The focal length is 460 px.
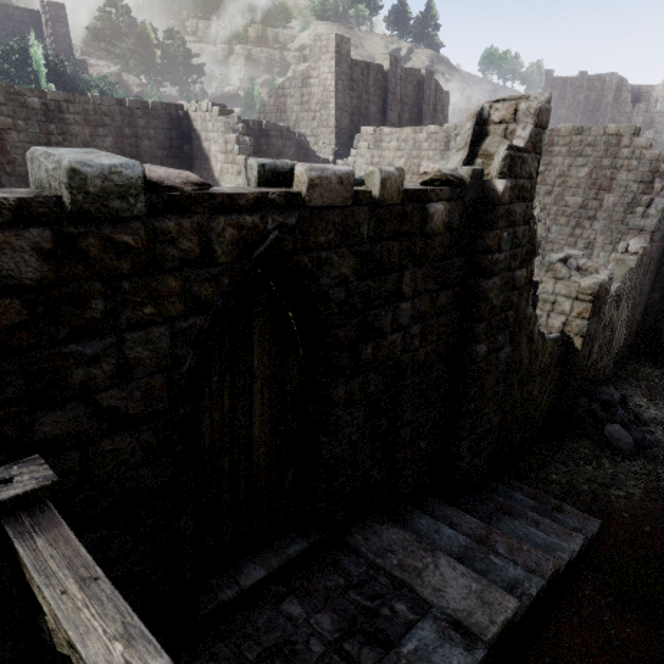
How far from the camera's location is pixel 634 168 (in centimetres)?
1767

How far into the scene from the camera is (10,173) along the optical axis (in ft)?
63.6

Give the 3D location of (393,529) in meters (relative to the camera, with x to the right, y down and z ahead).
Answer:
(0.91, 2.88, 6.57)

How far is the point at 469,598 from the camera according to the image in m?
5.46

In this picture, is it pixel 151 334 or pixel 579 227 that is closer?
pixel 151 334

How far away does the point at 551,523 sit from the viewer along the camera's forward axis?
7931 mm

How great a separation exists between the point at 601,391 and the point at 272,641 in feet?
40.2

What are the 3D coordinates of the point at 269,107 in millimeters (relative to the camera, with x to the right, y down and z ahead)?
(-4183, -15720, 33220)

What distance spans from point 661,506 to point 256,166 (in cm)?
1082

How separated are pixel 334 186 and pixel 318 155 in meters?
26.4

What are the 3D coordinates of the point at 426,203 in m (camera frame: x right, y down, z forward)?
(1.20, -1.62, 5.73)

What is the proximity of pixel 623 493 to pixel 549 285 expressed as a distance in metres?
5.29

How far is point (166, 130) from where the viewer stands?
22.8m

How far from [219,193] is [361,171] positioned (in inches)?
1027

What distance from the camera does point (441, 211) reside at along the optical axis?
5.88 metres

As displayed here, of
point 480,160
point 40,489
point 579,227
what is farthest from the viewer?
point 579,227

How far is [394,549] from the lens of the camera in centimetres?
622

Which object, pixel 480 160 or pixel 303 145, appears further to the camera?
pixel 303 145

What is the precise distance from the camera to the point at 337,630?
520 centimetres

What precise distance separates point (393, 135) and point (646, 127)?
66.0 m

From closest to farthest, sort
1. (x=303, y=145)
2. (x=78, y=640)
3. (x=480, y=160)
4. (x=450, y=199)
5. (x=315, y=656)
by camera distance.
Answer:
(x=78, y=640), (x=315, y=656), (x=450, y=199), (x=480, y=160), (x=303, y=145)

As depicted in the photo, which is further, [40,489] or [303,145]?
[303,145]

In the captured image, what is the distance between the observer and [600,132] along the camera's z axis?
18.3m
